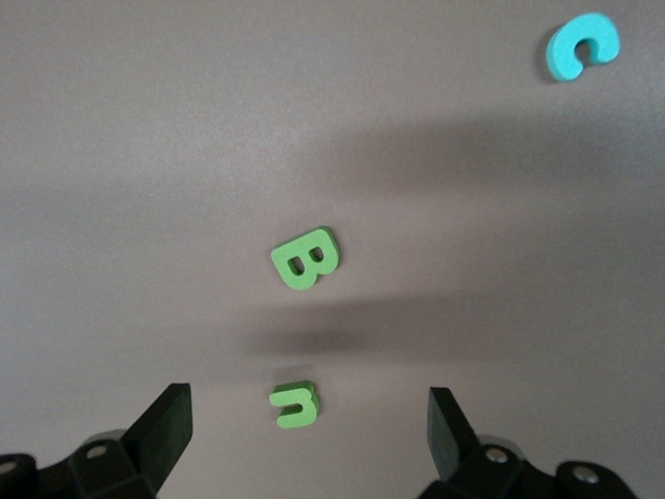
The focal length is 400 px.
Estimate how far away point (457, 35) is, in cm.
17.3
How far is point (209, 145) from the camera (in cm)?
19.6
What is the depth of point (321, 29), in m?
0.178
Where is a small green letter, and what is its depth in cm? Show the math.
Location: (303, 246)
Endpoints: (280, 273), (337, 246)
Size in the image = sqrt((337 - 280)^2 + (273 - 246)^2) = 63 px
Physical size: about 3.2 cm
Distance = focal length * physical size / size in the image = 400 * 3.2 / 63 = 20.3 cm
